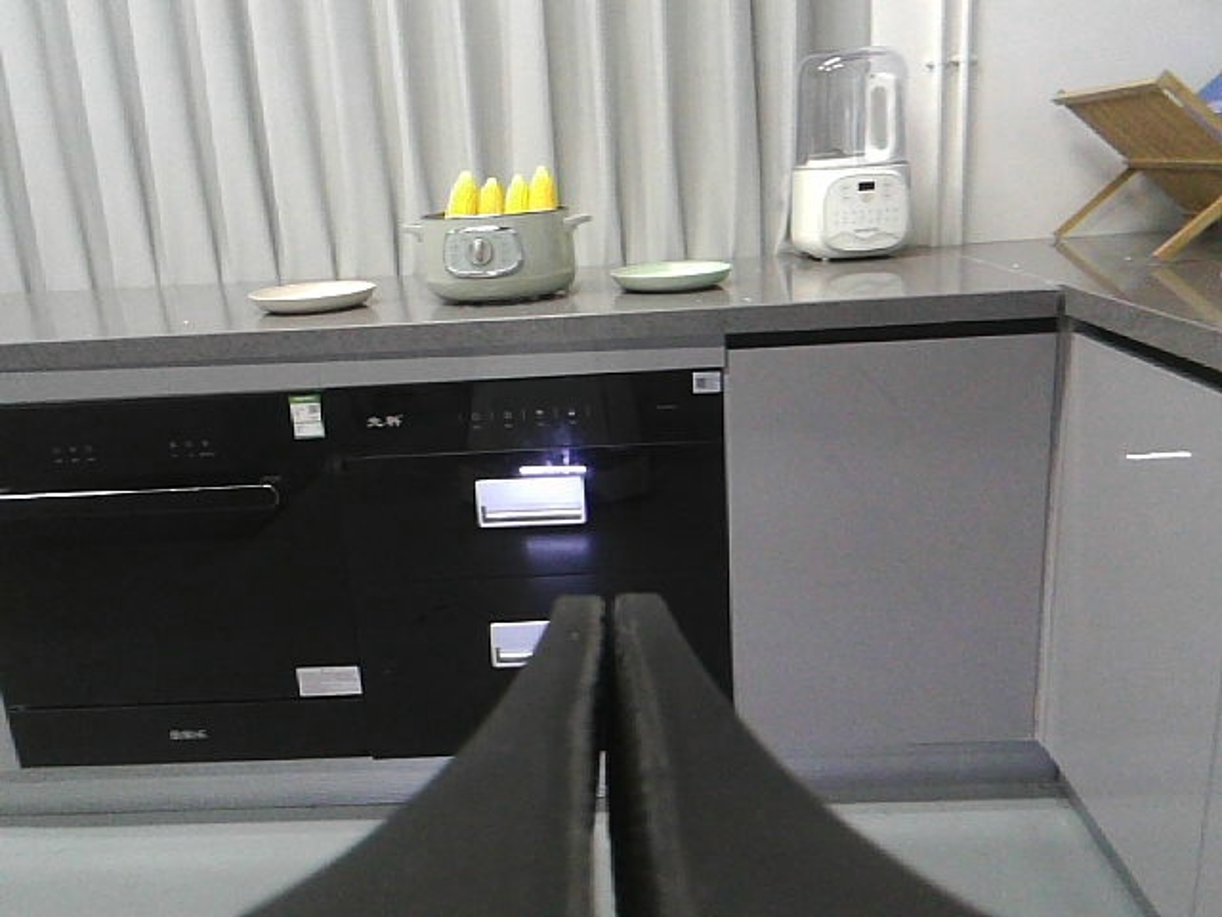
* **the white blender est. width:** 0.2 m
* **length (the white blender):** 0.4 m
* **d(the white plate at x=329, y=295, the pot at x=506, y=256):** 0.3 m
* **the white blender or the pot in front:** the pot
